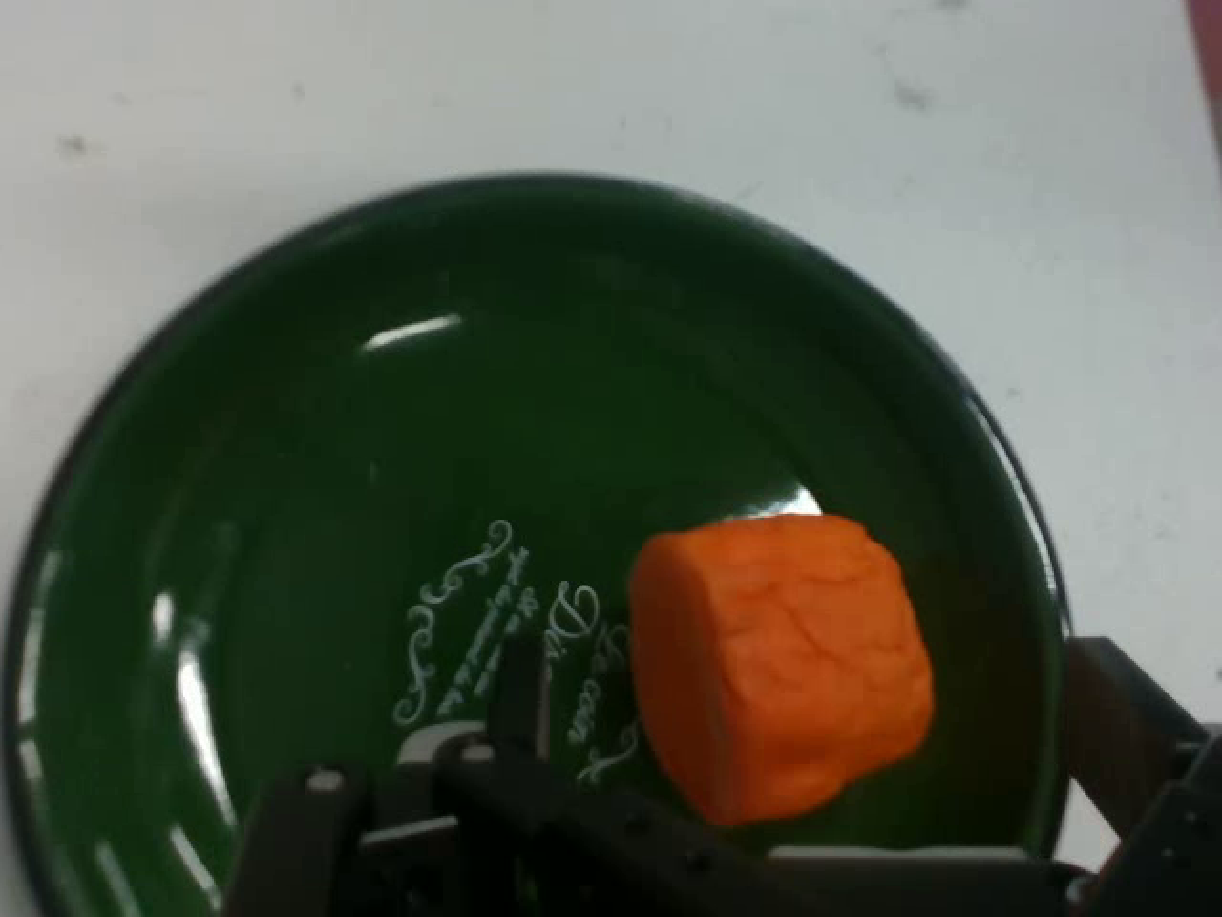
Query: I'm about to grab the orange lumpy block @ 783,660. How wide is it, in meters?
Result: 0.064 meters
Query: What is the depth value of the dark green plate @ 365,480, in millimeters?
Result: 281 millimeters
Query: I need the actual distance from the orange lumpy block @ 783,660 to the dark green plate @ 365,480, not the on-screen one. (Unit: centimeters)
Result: 11.6 centimeters
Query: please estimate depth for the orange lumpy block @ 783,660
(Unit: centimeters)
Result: 21.9 centimeters
